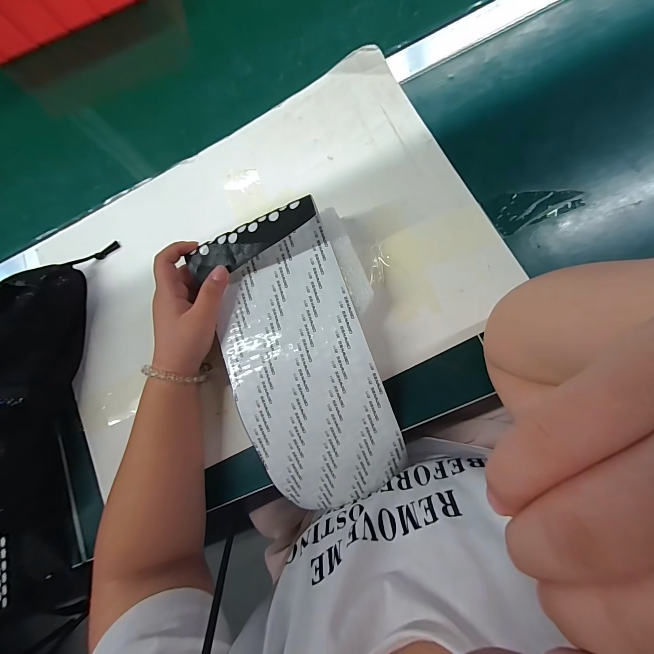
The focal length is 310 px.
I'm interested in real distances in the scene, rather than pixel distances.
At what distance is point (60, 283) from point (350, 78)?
16.00 inches

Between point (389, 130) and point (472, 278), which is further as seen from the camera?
point (389, 130)

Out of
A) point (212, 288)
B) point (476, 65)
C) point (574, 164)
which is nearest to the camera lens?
point (212, 288)

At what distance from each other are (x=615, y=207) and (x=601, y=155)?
5.4cm

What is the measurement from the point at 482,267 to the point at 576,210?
0.107m

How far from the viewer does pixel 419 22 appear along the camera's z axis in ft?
1.186

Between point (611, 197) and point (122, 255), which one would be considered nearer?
point (611, 197)

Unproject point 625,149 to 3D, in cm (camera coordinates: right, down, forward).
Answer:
(29.0, -17.2, 29.7)

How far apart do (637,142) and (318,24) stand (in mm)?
384

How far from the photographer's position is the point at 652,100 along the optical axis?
0.302 meters

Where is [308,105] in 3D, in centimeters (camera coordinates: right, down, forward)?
(-2.2, -26.1, 35.9)

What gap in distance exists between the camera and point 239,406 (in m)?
0.289

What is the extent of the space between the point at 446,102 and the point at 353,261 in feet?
0.716

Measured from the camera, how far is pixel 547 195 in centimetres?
30.5

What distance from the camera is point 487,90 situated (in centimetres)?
33.1

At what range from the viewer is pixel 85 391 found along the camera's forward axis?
35.9 cm

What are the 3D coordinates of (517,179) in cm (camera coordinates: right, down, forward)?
(19.5, -15.2, 31.4)

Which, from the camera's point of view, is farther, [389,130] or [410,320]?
[389,130]

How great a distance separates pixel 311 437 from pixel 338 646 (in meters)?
0.140

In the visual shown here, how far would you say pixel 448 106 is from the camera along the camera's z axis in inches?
13.18

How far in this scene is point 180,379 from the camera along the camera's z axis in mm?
277

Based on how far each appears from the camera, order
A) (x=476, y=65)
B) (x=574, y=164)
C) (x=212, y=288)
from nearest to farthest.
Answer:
1. (x=212, y=288)
2. (x=574, y=164)
3. (x=476, y=65)

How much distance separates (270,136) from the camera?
1.186 feet
